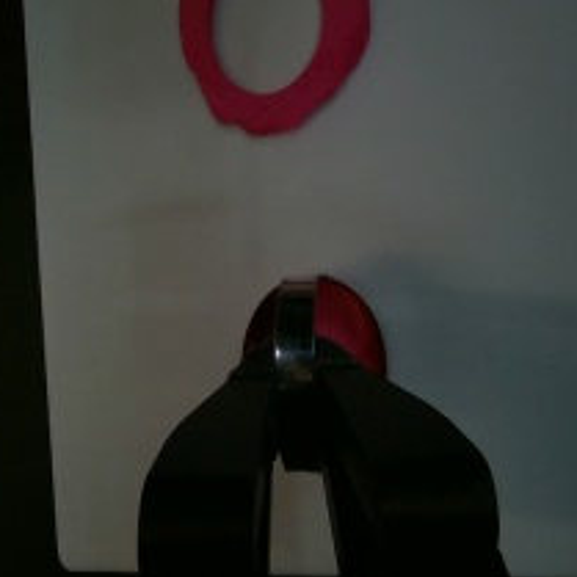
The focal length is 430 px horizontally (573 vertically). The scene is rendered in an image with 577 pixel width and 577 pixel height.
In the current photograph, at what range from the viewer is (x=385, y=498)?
0.071 meters

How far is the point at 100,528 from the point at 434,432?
0.668ft

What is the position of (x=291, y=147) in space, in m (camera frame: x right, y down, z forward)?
(0.001, -0.050, 0.208)

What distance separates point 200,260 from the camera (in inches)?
8.41

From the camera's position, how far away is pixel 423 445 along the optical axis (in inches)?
3.10

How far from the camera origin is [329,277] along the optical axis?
204 mm

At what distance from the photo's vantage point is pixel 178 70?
8.39 inches

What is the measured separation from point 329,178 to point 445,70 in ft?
0.206

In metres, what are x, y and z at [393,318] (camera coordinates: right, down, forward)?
(0.049, 0.011, 0.204)

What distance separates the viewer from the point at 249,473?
0.242ft

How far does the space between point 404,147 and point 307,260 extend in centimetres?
5.9

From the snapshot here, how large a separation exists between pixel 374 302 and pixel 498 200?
2.54 inches

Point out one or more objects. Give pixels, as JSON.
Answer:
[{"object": "red dough ring", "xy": [269, 23]}]

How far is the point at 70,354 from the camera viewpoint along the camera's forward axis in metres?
0.222

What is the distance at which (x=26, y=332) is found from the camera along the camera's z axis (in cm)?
22.5

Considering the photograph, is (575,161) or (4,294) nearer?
(575,161)
